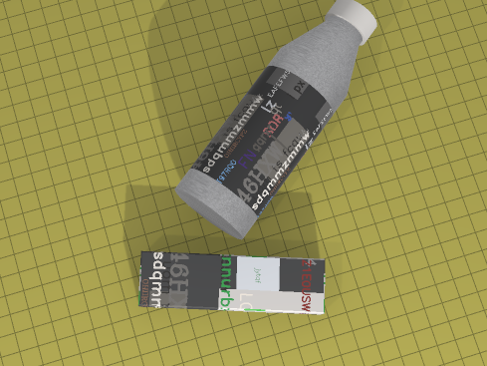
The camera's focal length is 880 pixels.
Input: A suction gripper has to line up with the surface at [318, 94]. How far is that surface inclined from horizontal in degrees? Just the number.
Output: 27
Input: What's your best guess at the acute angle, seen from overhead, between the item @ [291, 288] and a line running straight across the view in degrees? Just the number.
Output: 2
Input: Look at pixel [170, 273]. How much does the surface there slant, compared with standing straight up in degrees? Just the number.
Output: 90
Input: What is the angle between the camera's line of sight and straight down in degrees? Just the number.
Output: 11
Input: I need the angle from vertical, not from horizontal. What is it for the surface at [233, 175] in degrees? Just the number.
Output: 89
